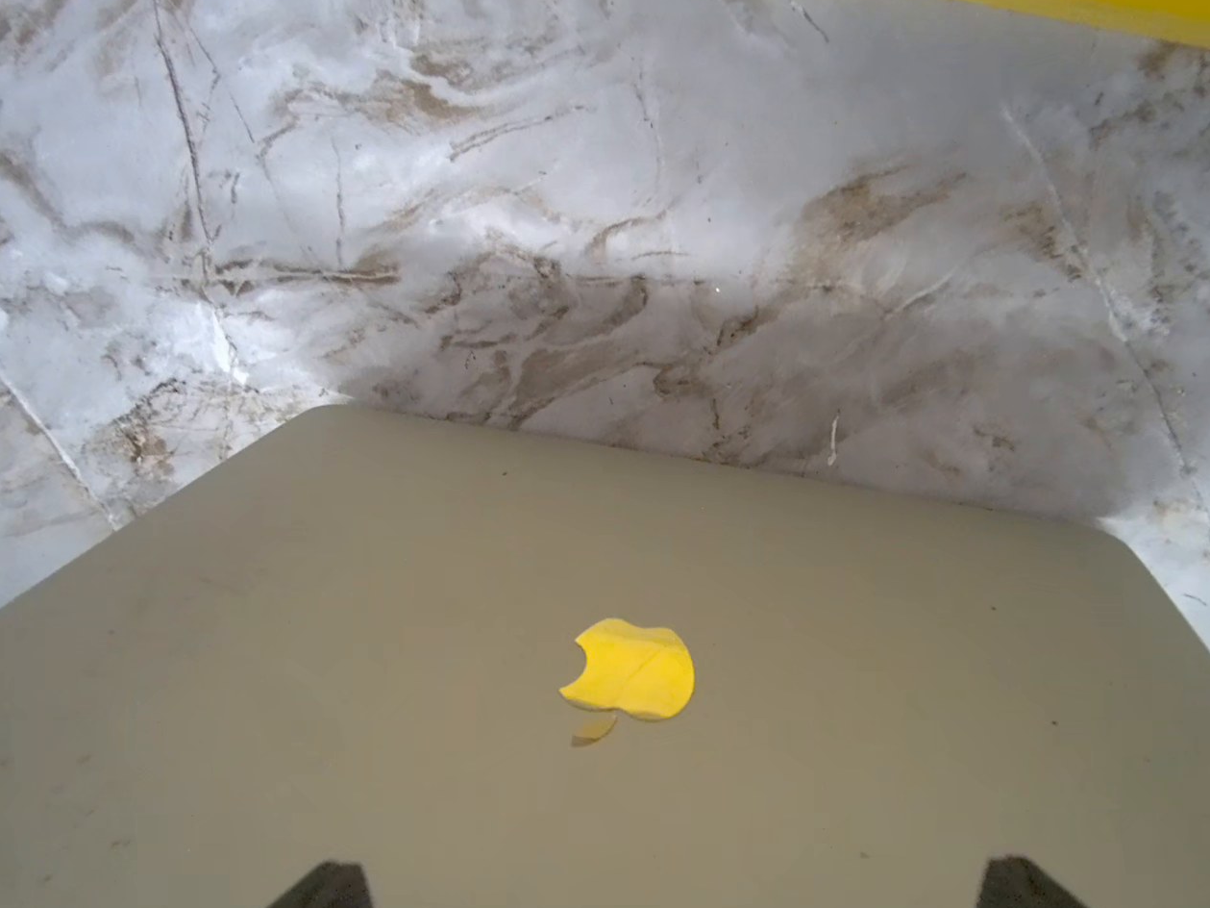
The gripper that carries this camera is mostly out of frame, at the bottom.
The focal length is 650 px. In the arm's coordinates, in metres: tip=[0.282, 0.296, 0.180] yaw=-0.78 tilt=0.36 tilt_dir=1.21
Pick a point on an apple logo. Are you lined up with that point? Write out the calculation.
Apple logo: pixel (631, 670)
Where the gripper would land: (701, 801)
Gap right in the picture ≈ -0.020 m
Gap up in the picture ≈ 0.011 m
Picture right, in the arm's axes = (cos(yaw), sin(yaw)) = (cos(-0.78), sin(-0.78)) = (0.711, -0.703)
Picture up, in the arm's axes = (-sin(yaw), cos(yaw)) = (0.703, 0.711)
Move = gap right × picture right + gap up × picture up = -0.020 × (0.711, -0.703) + 0.011 × (0.703, 0.711) = (-0.006, 0.022) m
Target = tip + move = (0.282, 0.296) + (-0.006, 0.022) = (0.276, 0.318) m
Length of the move = √((-0.006)² + 0.022²) = 0.023 m
Lined up (within 0.02 m)? 0.023 ≥ 0.02, so no
